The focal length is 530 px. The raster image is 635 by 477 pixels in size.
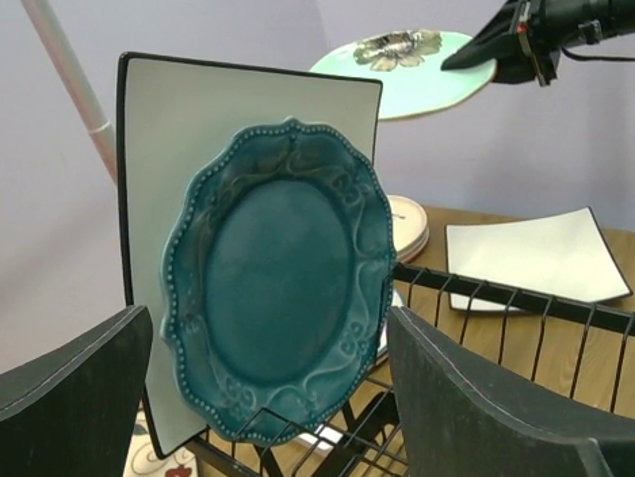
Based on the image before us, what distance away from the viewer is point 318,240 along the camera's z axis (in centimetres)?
36.3

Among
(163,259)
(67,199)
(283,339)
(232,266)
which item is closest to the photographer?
(163,259)

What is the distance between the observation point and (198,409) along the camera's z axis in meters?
0.28

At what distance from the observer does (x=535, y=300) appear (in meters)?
0.34

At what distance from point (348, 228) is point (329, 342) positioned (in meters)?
0.08

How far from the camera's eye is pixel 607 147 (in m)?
0.81

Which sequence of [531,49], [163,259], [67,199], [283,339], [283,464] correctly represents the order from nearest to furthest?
[163,259] → [283,339] → [531,49] → [283,464] → [67,199]

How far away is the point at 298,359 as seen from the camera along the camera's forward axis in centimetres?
35.4

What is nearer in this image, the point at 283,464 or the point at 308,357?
the point at 308,357

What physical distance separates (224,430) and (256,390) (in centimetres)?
4.0

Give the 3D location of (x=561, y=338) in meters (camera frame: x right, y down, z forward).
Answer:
(0.291, 0.119, 0.643)

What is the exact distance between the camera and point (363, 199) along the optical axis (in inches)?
15.17

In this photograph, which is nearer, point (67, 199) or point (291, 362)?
point (291, 362)

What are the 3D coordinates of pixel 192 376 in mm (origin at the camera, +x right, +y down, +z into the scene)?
(-65, 72, 273)

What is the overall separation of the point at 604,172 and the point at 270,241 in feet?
2.26

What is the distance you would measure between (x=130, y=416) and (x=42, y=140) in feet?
1.93

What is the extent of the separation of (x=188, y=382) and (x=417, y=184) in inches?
32.61

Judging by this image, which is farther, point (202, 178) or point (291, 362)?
point (291, 362)

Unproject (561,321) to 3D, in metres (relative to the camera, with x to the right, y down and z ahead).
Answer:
(0.300, 0.103, 0.664)

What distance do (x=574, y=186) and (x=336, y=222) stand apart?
63.1 centimetres

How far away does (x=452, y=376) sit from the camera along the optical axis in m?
0.09

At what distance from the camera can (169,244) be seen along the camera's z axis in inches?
10.41

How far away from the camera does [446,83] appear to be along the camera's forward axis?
21.39 inches
